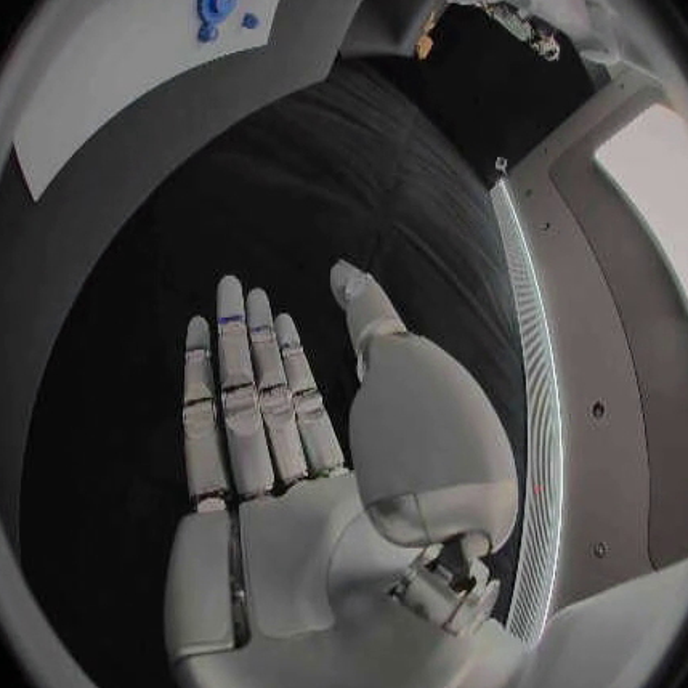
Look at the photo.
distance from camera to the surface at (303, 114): 0.912 m.
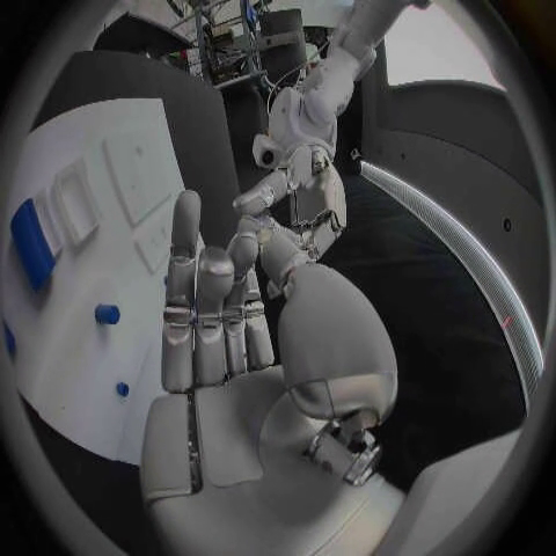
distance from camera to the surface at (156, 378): 0.184 m.
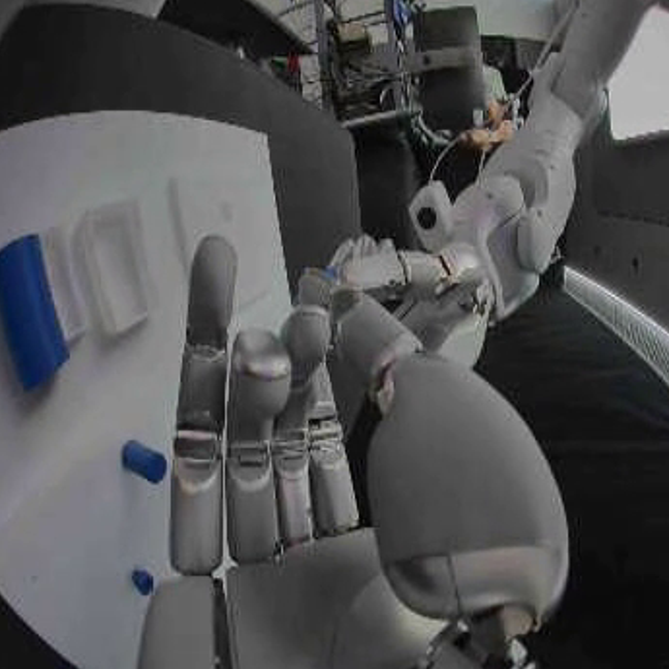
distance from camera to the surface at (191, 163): 0.203 m.
